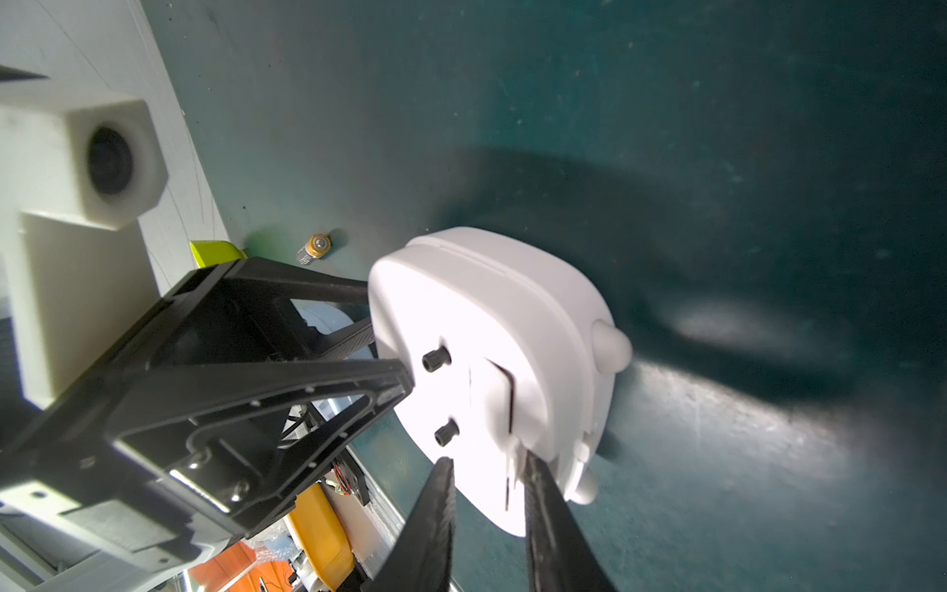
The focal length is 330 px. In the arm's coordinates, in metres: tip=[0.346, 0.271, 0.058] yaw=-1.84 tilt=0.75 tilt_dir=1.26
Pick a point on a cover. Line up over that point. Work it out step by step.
Cover: at (492, 400)
Where the gripper would land: (510, 450)
Error right in the image ≈ -0.007 m
Error up in the image ≈ 0.015 m
Image right, in the arm's axes = (cos(yaw), sin(yaw)) = (cos(-1.84), sin(-1.84)) = (-0.266, -0.964)
Image up, in the arm's axes = (-sin(yaw), cos(yaw)) = (0.964, -0.266)
Move = error right × image right + error up × image up = -0.007 × (-0.266, -0.964) + 0.015 × (0.964, -0.266) = (0.016, 0.003) m
Target = tip + move = (0.346, 0.271) + (0.016, 0.003) = (0.362, 0.274) m
Length of the move = √(0.016² + 0.003²) = 0.016 m
Lined up to begin with (within 0.02 m)? 0.016 < 0.02, so yes
